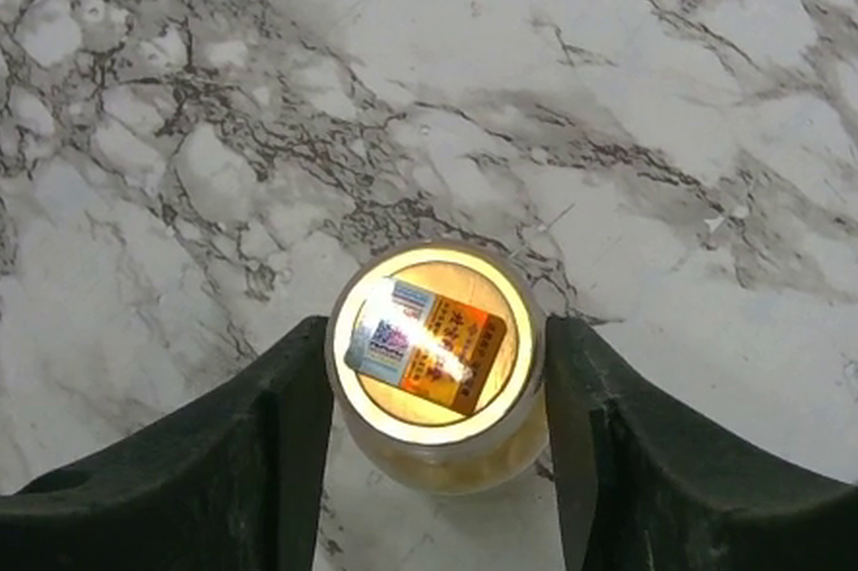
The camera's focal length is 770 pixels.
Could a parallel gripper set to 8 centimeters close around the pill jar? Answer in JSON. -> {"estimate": true}
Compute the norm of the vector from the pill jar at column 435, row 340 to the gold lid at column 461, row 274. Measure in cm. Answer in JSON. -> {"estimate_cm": 1.4}
